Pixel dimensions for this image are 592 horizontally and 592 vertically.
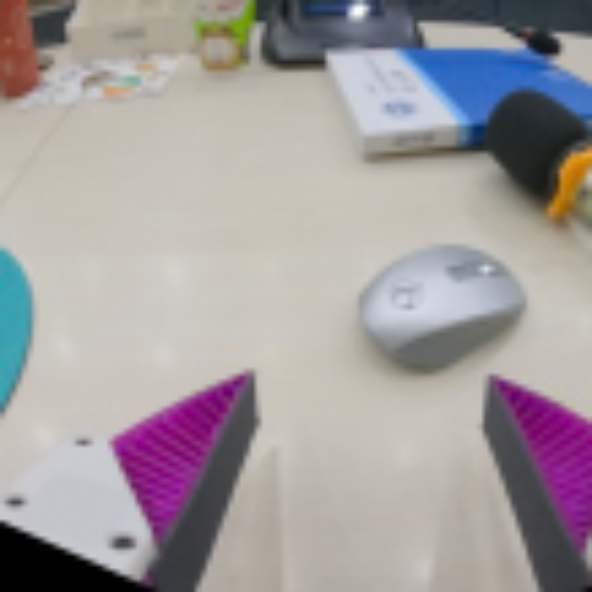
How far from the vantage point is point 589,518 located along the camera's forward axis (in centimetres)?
7.9

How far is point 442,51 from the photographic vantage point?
495 mm

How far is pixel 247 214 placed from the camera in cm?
34.1

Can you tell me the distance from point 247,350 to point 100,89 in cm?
43.0

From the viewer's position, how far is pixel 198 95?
1.582ft

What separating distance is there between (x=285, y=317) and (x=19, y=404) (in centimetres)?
17.1

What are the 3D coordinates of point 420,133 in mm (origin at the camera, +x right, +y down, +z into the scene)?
(101, -132, 363)

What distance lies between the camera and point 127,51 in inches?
22.92

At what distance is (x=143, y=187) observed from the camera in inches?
14.56

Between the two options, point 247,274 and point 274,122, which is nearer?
point 247,274

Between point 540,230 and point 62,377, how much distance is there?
0.333 metres

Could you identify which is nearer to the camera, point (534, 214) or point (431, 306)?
point (431, 306)

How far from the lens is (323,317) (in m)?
0.275

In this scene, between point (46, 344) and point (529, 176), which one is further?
point (529, 176)

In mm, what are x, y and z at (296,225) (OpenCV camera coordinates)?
(0, -49, 329)

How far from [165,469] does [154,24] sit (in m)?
0.627

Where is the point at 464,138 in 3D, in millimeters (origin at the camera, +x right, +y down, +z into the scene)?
(142, -132, 369)

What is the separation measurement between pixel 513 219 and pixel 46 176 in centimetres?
40.5

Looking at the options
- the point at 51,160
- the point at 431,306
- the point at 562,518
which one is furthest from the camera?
the point at 51,160

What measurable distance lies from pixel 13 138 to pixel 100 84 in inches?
5.64

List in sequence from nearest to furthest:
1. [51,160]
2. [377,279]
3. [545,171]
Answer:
[377,279]
[545,171]
[51,160]

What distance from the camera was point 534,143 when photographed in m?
0.292

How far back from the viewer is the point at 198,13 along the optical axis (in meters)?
0.452
